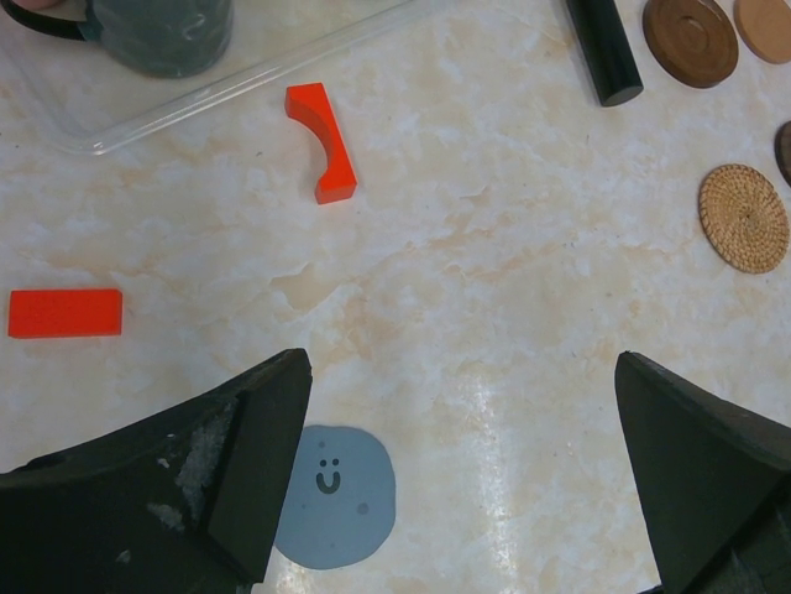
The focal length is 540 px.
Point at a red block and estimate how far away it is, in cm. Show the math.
Position in the image: (51, 312)
Endpoints: (65, 290), (65, 337)
Span in pixels = 337 - 290 = 47 px
True span ≈ 2.6 cm
Depth = focal length × true span / span in pixels = 540 × 2.6 / 47 = 29.9 cm
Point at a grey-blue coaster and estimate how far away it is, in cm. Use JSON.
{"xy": [339, 507], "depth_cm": 32.8}
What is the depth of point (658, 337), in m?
0.44
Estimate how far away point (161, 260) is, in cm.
32.5
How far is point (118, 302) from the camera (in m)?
0.30
